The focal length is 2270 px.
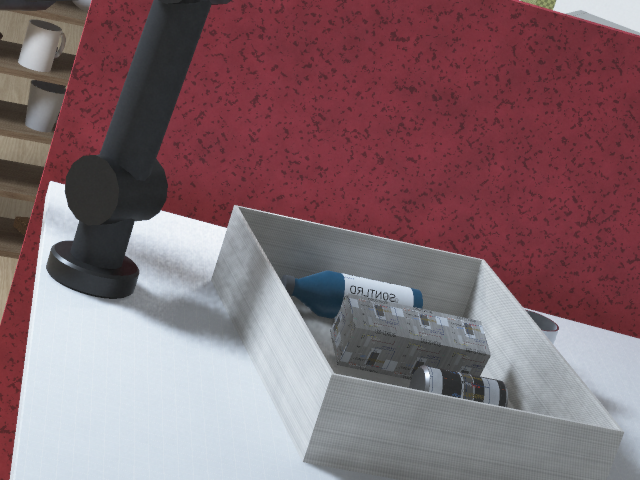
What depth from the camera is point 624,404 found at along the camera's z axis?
335.9 centimetres

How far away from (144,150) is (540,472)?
2.273 ft

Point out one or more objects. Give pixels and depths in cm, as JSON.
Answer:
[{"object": "box", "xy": [405, 339], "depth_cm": 312.0}]

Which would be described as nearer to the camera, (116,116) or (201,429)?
(201,429)

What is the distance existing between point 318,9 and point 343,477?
40.57 inches

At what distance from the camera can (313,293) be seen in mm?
3272

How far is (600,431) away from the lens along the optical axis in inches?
112.63

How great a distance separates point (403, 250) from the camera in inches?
132.71

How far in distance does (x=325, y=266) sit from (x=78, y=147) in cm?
50.6

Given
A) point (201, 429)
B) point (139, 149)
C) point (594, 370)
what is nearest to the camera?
point (201, 429)

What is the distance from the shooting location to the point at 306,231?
3.323 meters

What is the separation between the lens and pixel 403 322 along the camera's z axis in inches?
123.83

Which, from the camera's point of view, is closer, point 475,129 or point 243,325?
point 243,325

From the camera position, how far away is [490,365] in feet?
10.817

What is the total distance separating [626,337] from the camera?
3.682 meters

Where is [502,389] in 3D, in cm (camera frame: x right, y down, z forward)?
(24.6, 20.1, 305.3)

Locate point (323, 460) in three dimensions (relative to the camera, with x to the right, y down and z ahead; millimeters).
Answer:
(4, 271, 2783)

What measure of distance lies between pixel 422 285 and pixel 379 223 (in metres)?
0.310
